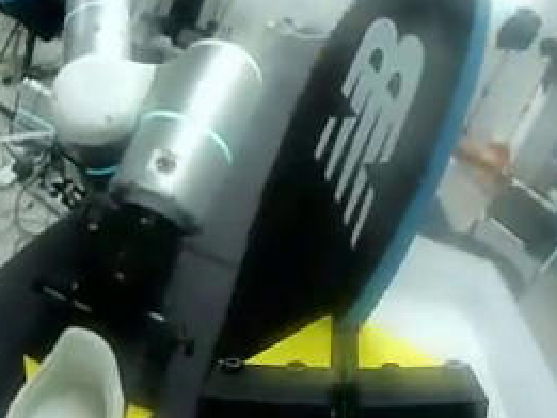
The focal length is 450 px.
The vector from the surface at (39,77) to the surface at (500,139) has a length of 14.2 feet.
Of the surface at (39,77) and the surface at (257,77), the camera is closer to the surface at (257,77).
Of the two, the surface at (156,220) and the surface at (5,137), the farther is the surface at (5,137).
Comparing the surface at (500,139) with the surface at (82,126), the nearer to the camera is the surface at (82,126).
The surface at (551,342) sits 7.1 feet from the camera.
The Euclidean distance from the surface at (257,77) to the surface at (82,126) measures 0.6 feet.
